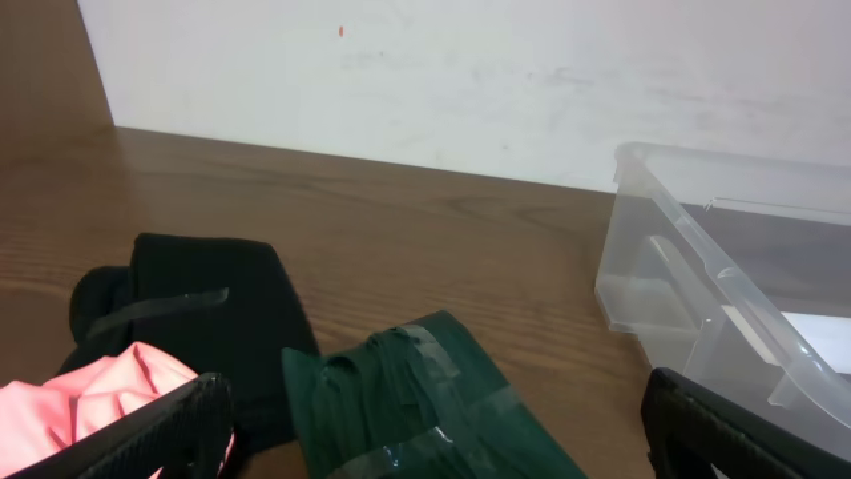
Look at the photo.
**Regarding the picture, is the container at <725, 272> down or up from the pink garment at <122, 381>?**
up

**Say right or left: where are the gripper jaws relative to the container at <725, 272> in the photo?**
left

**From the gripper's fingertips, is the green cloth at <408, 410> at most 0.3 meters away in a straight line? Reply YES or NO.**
YES

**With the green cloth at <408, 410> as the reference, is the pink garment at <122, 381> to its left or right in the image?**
left

